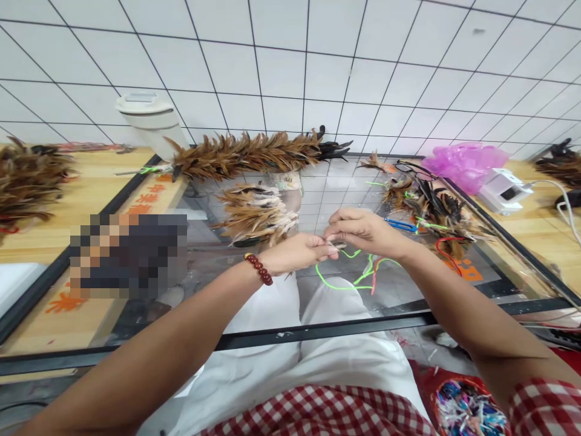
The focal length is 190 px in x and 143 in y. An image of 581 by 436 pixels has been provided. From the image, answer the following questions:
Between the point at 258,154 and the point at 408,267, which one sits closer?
the point at 408,267

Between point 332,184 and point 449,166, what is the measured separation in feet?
1.26

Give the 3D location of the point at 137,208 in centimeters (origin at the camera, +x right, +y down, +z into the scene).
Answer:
(-28.5, -2.4, 41.4)

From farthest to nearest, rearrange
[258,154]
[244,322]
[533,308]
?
[258,154], [244,322], [533,308]

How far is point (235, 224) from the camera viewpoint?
1.168 feet

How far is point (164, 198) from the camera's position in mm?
437

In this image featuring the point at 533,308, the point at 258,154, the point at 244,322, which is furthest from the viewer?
the point at 258,154

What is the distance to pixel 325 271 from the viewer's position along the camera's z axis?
104.7 cm

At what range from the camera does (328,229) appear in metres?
0.27

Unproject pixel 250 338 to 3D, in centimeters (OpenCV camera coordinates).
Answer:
(-4.6, 19.4, 23.9)

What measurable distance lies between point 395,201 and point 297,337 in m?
0.39

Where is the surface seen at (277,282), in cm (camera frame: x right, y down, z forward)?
(-2.8, 20.7, 47.1)

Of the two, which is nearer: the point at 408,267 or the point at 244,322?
the point at 408,267

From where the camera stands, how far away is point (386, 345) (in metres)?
0.39

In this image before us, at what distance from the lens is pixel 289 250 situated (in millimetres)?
252

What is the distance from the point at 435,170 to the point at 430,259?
466 millimetres

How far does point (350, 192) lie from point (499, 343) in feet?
2.33

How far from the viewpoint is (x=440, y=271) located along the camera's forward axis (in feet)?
0.73

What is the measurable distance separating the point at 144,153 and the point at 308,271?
36.15 inches

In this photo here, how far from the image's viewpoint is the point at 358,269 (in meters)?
1.14

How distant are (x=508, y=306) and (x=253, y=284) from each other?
0.39 meters

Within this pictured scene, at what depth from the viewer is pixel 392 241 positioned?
236 millimetres
